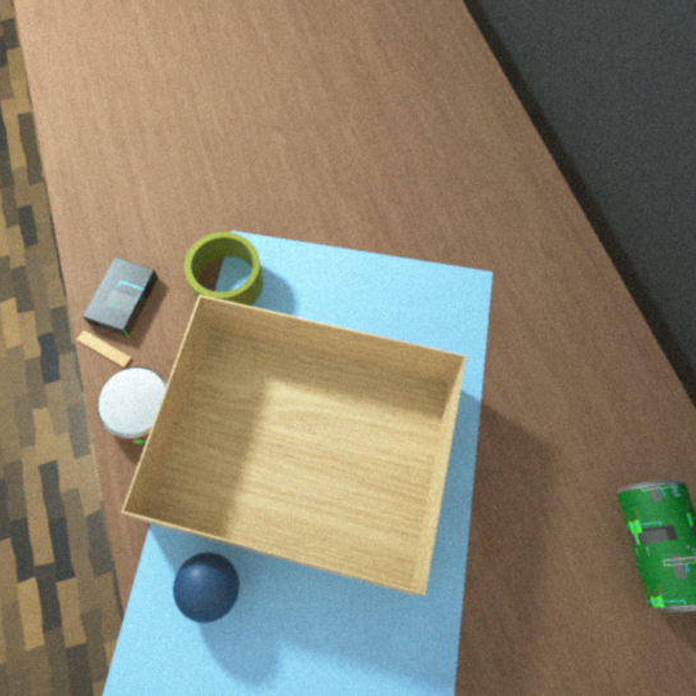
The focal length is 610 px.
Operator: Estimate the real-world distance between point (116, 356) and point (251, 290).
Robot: 7.2 in
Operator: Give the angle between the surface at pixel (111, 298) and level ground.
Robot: 0°
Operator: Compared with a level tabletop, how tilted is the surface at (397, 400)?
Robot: 0°
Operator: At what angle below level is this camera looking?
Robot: 68°
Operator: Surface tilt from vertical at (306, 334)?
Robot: 0°
